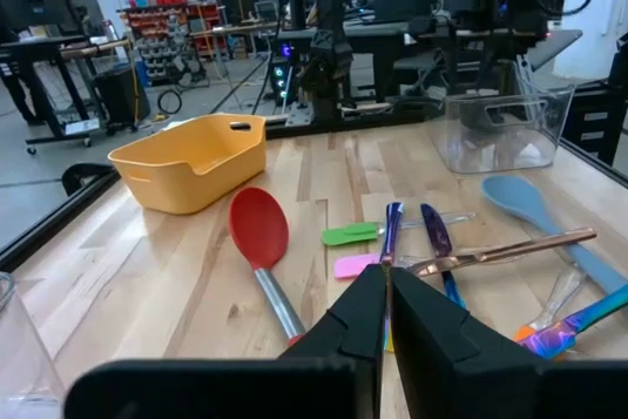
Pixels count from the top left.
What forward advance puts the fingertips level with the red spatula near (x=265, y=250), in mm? 232
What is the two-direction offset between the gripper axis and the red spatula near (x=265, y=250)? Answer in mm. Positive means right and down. [-92, 101]
